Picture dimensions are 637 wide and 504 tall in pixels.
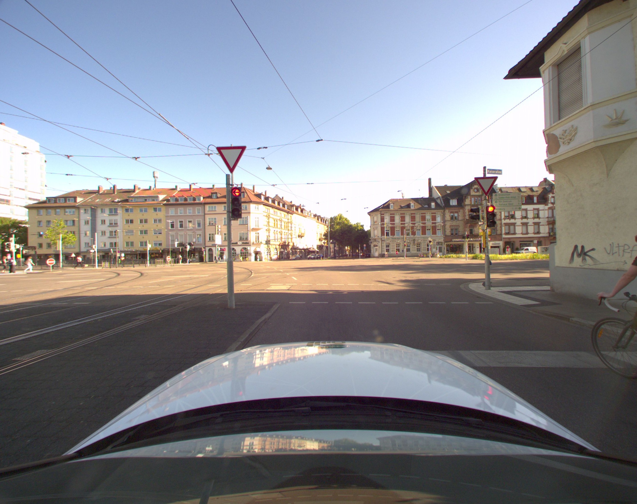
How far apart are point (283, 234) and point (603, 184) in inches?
2653

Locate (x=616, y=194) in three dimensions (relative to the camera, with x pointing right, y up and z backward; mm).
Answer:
(7319, 1384, -5945)

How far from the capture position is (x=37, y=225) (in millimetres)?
58938

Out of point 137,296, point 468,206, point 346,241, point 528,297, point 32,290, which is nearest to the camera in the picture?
point 528,297

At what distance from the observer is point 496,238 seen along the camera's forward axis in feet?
187

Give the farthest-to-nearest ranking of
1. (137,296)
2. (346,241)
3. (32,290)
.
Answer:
(346,241) → (32,290) → (137,296)

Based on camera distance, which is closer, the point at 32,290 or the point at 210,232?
the point at 32,290

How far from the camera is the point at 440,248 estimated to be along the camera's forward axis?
189 ft

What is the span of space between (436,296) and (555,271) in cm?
369

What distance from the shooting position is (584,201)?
6.70 m

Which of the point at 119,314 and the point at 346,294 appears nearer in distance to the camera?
the point at 119,314

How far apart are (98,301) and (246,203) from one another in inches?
2102

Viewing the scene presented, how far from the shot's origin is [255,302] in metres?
7.02

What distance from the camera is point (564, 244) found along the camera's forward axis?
23.9ft

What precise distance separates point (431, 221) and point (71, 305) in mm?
60914

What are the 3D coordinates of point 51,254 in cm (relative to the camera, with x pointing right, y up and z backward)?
(-6691, -90, -5869)

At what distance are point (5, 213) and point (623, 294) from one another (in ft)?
405

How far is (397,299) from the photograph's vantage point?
7417 millimetres

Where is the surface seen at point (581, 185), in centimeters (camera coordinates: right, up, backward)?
(732, 183, -676)

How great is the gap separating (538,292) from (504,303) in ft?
6.79

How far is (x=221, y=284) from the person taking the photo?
36.2 feet

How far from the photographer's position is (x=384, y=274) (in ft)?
49.6

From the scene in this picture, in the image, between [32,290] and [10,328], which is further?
[32,290]
